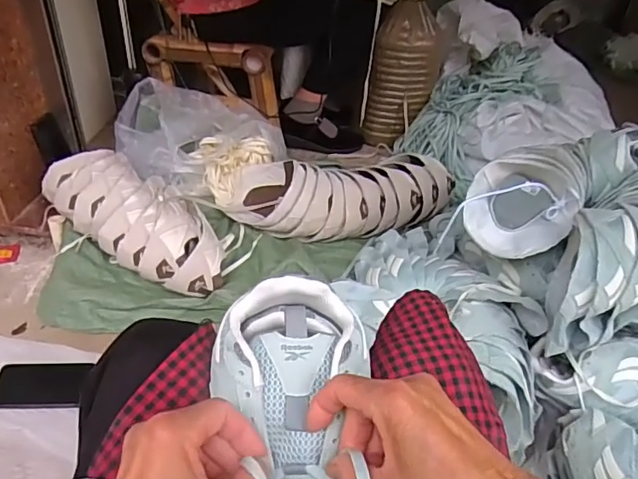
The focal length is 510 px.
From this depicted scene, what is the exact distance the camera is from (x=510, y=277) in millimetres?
834

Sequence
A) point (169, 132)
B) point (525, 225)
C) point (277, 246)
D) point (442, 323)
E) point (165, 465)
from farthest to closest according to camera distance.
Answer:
point (169, 132), point (277, 246), point (525, 225), point (442, 323), point (165, 465)

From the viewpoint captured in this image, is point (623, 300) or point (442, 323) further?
point (623, 300)

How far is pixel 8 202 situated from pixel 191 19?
526mm

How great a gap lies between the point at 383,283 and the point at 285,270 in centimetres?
20.1

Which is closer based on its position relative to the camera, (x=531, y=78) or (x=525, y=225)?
(x=525, y=225)

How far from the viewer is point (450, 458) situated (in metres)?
0.276

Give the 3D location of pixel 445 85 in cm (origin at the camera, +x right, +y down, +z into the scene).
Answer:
(33.7, -41.0, 135.2)

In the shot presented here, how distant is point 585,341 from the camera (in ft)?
2.366

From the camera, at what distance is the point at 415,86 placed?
4.202 ft

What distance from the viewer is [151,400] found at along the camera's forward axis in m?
0.362

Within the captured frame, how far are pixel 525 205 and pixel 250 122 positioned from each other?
2.037 ft

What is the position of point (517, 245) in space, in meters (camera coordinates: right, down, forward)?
(0.298, 0.009, 0.765)

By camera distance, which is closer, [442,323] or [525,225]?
[442,323]

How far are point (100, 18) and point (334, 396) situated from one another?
4.182ft

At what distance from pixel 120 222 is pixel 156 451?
0.699 meters

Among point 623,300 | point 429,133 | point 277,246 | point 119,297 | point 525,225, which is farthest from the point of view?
point 429,133

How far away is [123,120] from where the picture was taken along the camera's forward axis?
1.174 m

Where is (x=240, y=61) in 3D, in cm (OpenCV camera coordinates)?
(-17.5, -39.5, 113.0)

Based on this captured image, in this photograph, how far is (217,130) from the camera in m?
1.162

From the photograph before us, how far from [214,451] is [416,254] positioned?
60.9cm

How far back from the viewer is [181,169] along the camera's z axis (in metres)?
1.128

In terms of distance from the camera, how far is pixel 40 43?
3.336 feet
